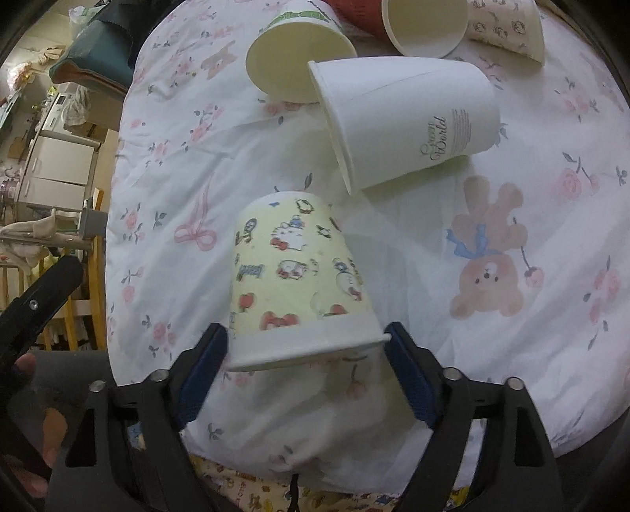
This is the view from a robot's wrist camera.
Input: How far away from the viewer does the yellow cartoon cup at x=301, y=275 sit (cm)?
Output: 8.3 centimetres
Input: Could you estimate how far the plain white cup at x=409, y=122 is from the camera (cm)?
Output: 7.2 centimetres
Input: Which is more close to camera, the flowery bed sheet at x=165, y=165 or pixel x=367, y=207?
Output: Pixel x=367, y=207
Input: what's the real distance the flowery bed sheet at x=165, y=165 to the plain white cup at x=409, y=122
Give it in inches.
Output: 9.1 inches
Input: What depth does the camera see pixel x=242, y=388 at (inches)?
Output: 5.9 inches
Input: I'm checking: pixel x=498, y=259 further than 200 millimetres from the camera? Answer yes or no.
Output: No
